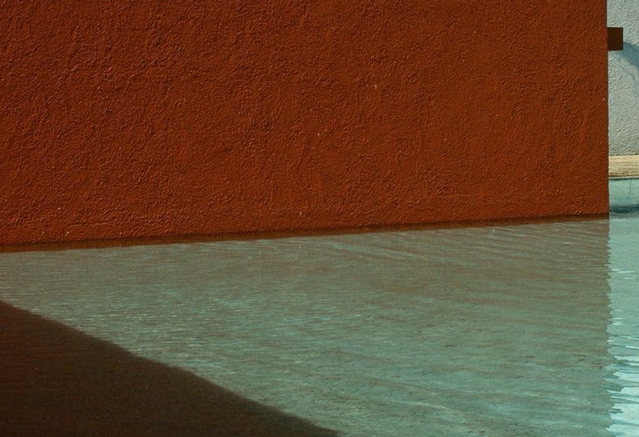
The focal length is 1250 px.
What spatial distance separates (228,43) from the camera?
9.33 meters

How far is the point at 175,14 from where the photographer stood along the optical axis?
9.20 meters

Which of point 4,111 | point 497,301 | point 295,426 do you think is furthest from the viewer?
point 4,111

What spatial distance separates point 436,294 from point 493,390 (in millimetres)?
2150

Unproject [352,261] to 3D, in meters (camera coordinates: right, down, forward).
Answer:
(0.21, 0.27, 7.97)

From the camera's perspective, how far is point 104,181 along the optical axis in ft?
29.9

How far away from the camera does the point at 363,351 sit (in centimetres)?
514

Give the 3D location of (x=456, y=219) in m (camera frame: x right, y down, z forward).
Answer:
(1.10, 0.01, 10.08)

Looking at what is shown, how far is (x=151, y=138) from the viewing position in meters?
9.21

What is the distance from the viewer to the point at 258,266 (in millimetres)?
7844

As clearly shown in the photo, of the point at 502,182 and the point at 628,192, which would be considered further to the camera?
the point at 628,192

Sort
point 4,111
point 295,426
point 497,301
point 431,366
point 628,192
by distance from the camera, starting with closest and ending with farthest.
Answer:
point 295,426, point 431,366, point 497,301, point 4,111, point 628,192

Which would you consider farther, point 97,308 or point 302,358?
point 97,308

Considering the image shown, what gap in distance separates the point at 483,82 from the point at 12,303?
15.6ft

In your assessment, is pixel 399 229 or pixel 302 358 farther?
pixel 399 229

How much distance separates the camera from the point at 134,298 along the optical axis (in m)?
6.65

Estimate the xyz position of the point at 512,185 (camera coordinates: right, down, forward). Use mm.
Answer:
(1589, -267, 10258)

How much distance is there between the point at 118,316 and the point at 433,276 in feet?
6.46

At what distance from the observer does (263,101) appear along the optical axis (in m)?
9.45

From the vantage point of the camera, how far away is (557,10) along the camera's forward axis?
10.3m

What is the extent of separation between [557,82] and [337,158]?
81.1 inches

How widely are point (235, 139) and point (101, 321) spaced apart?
3.59 metres

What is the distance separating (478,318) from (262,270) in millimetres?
2094
